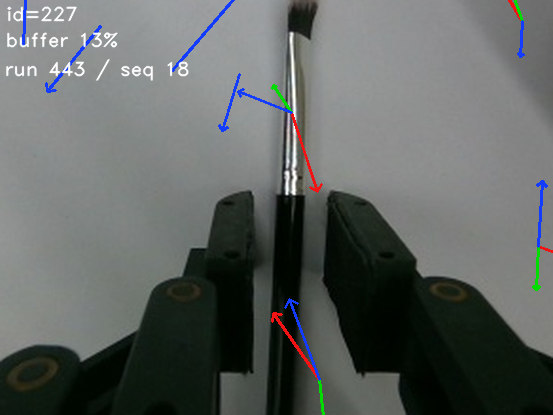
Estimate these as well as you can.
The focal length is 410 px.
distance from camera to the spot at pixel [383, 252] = 7.3 centimetres
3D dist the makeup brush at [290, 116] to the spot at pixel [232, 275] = 5.2 centimetres
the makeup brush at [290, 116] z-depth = 10.8 centimetres
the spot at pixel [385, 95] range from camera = 10.9 centimetres
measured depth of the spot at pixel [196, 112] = 10.7 centimetres
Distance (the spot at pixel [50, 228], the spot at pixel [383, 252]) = 8.5 centimetres
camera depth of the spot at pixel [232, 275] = 7.2 centimetres
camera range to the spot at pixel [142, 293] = 10.7 centimetres
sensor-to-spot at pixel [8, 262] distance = 10.5 centimetres
